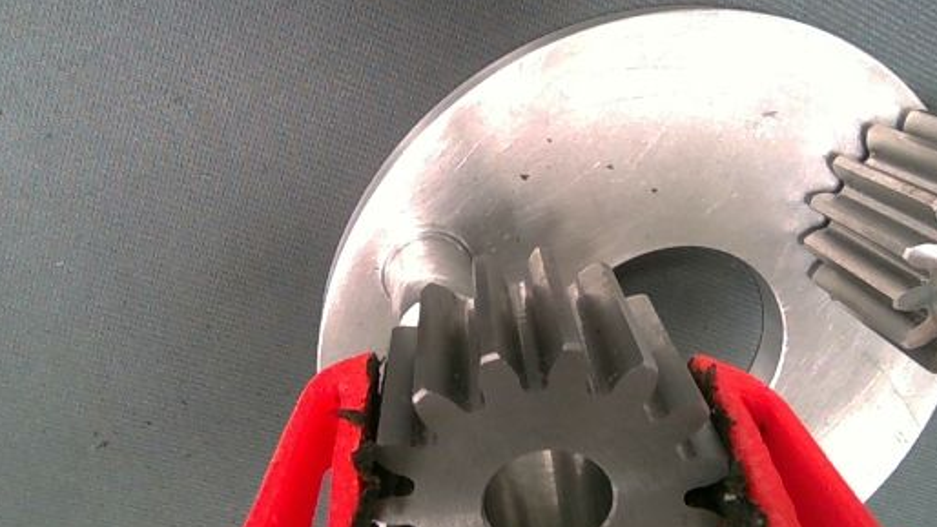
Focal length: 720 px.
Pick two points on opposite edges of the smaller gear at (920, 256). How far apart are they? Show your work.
True span ≈ 4.6 cm
Edges: (920, 112), (920, 363)
Apparent span = 363 − 112 = 251 px
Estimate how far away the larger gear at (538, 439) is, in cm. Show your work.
True span ≈ 3.9 cm
Edges: (378, 438), (719, 442)
Apparent span = √((719 − 378)² + (442 − 438)²) = 341 px
Distance from the camera = focal length × true span ÷ apparent span = 720 × 3.9 ÷ 341 = 8.2 cm
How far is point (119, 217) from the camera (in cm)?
12.5
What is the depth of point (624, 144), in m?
0.13
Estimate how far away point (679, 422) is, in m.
0.08
